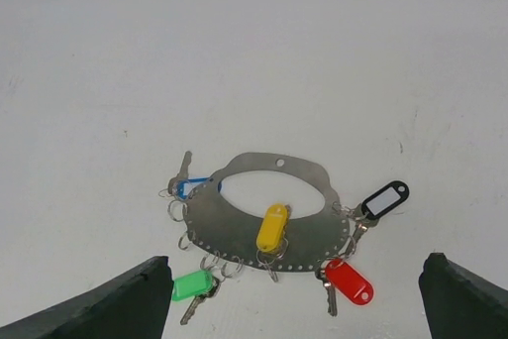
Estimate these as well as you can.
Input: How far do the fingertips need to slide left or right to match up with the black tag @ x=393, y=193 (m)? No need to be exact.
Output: right: 0.09 meters
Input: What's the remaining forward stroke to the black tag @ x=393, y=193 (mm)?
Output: 186 millimeters
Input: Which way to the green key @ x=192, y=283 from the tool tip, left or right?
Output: left
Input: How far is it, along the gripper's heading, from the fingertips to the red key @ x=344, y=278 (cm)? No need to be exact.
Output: 12 centimeters
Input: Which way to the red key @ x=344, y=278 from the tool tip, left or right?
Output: right
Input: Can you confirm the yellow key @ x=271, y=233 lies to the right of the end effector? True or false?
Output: false
